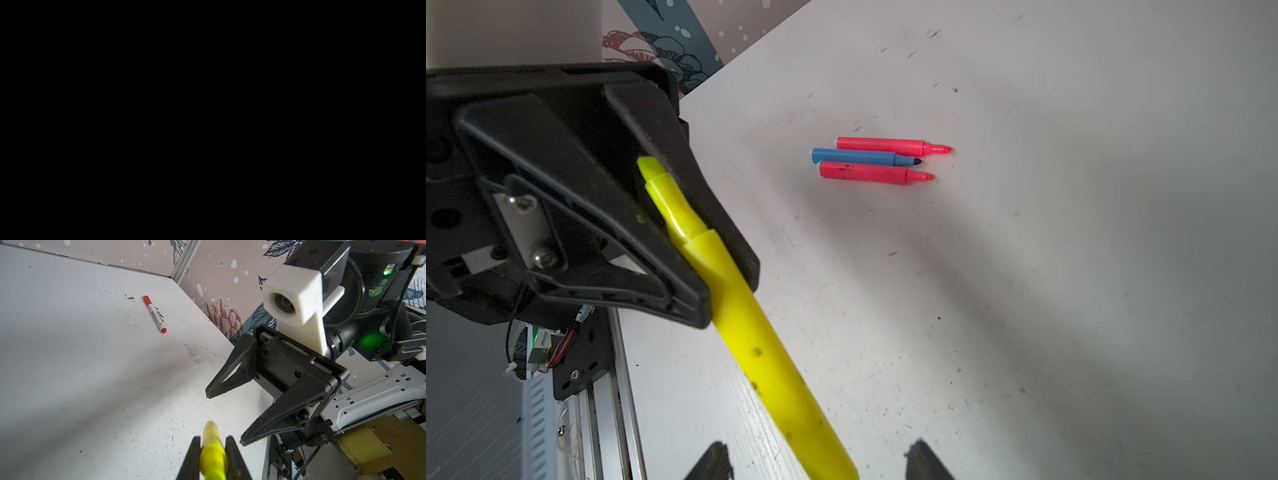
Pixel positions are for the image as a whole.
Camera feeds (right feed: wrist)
What would it take, sideways and vertically, for the arm to point at the yellow pen at (771,367)?
a: left 1.3 cm and down 2.0 cm
b: left 1.3 cm and up 2.0 cm
b

To line the hand up with the blue pen at (857,157), how far left or right, and how far up or down?
a: left 4.5 cm and down 3.1 cm
b: left 4.5 cm and up 3.1 cm
c: right 4.5 cm and down 3.1 cm
d: right 4.5 cm and up 3.1 cm
d

Is the blue pen at (857,157) beyond where the jaws end up after a 40 cm advance along their pointing direction?
a: No
b: Yes
a

Measured only along the gripper's pointing direction, how far away from the fingertips is the yellow pen at (771,367)?
1.2 cm

